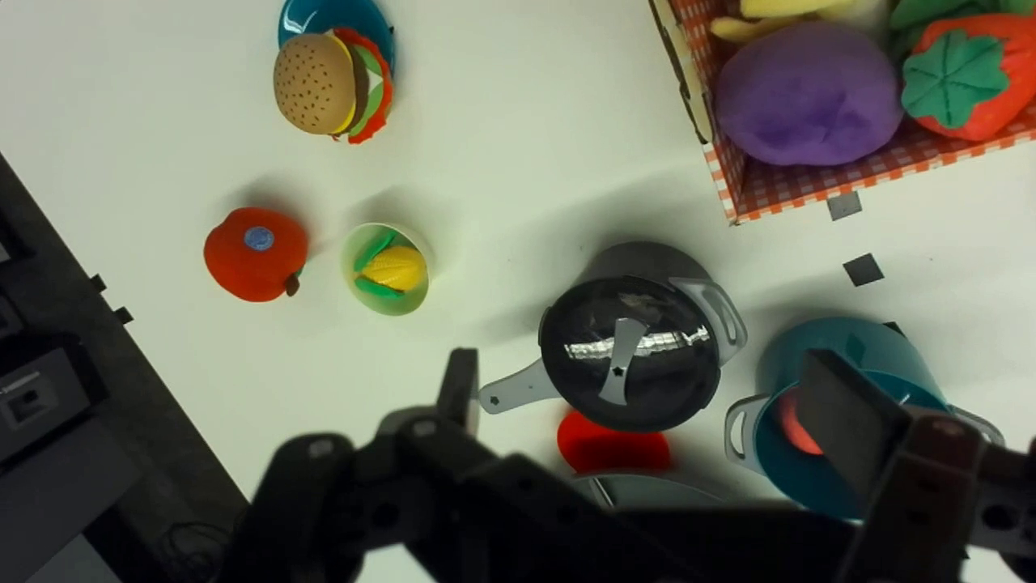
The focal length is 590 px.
* **the grey handle at (702, 290) / the lid at (627, 341) distance (centimetres):** 5.4
* **the lid at (627, 341) width (centimetres):** 11.1
